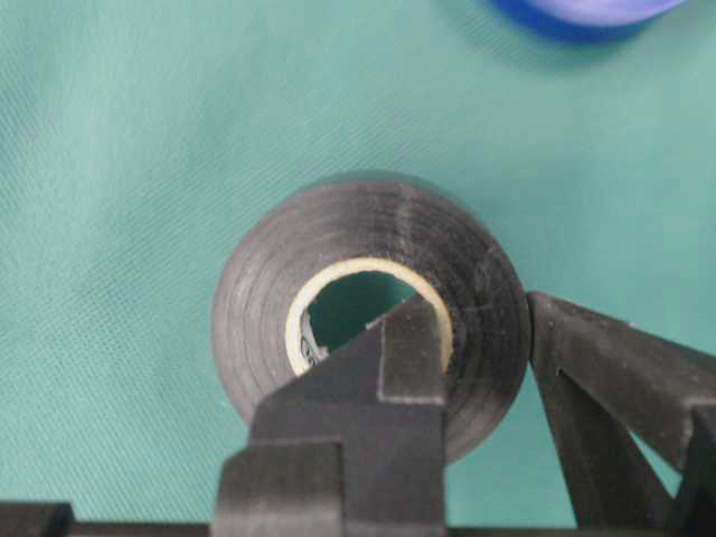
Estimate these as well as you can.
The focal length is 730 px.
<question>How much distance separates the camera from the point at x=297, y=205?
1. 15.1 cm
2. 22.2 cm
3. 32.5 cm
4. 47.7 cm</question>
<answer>1.</answer>
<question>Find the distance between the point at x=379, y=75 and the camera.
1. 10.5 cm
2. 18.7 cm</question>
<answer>2.</answer>
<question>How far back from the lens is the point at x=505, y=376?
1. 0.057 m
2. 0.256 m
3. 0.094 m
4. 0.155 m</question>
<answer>4.</answer>
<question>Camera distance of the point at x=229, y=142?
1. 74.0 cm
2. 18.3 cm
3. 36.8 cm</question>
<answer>2.</answer>
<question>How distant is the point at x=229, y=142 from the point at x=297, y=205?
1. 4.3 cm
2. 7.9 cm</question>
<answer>1.</answer>
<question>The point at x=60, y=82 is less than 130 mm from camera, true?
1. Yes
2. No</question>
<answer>2.</answer>
